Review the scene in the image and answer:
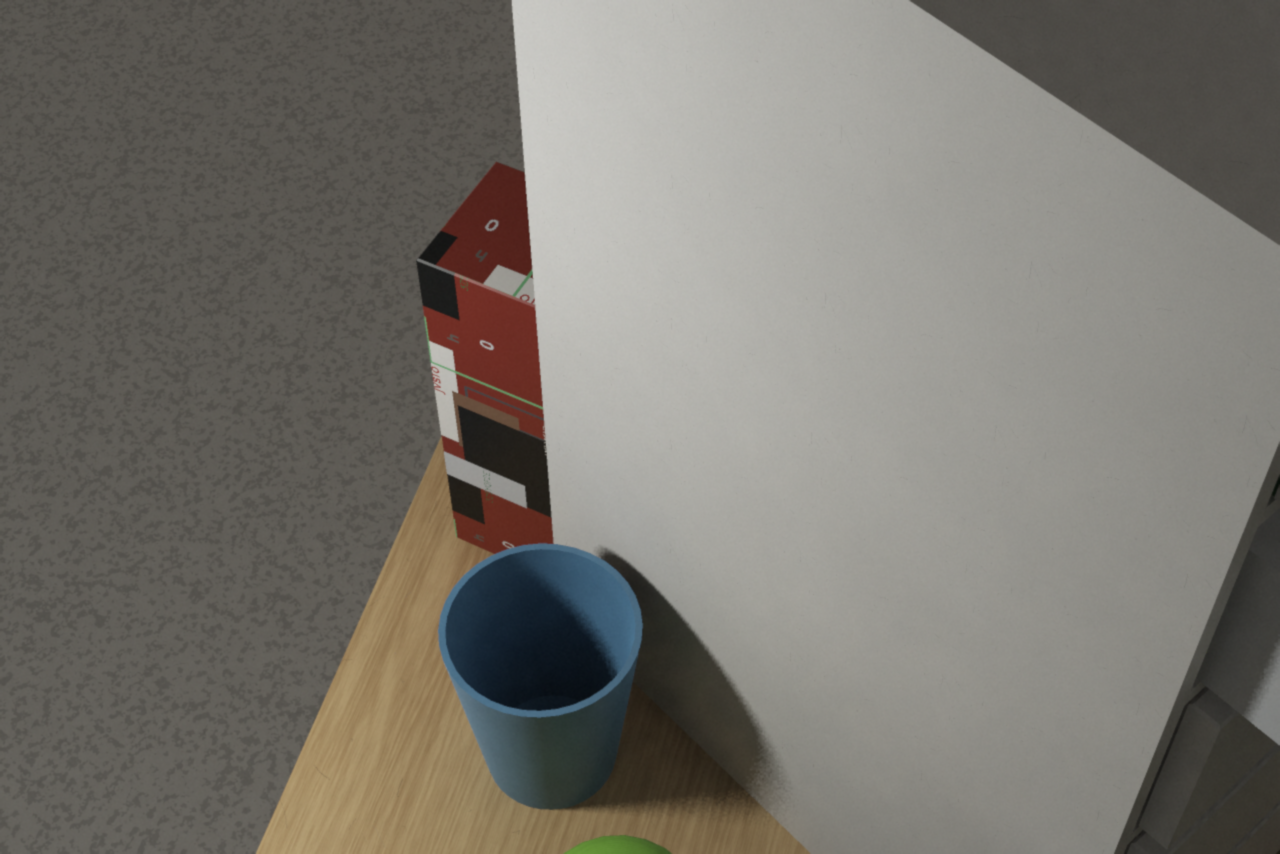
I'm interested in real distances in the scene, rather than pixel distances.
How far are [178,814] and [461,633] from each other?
42.64 inches

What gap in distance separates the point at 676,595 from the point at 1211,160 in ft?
1.344

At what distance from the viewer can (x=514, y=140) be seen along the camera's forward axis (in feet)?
7.836

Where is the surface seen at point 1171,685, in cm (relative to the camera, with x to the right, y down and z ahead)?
(15.7, 7.6, 58.2)

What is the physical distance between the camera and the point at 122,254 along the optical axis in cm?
227.8

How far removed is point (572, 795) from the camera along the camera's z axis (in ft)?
2.895

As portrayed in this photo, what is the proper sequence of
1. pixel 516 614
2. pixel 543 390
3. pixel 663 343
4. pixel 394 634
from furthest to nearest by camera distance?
pixel 394 634 → pixel 516 614 → pixel 543 390 → pixel 663 343

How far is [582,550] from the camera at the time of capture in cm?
85.1

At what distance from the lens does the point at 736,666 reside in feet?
2.713

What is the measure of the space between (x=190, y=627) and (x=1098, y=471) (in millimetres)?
1538

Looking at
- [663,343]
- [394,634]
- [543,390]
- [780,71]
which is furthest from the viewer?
[394,634]

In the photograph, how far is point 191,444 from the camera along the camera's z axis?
82.95 inches

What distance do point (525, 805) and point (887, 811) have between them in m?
0.184

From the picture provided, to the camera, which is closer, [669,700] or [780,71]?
[780,71]

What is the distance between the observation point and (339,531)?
2.035m

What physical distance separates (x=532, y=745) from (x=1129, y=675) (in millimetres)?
307

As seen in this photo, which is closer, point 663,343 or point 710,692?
point 663,343

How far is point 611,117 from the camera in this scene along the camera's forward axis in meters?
0.654

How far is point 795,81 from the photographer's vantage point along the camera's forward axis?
22.08 inches

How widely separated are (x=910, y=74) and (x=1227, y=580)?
162 mm

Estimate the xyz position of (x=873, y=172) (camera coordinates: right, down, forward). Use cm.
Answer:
(6.6, -7.2, 55.6)

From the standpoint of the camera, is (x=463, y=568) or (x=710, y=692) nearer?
(x=710, y=692)

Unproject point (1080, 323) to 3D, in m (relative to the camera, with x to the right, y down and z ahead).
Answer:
(0.116, -0.027, 0.521)
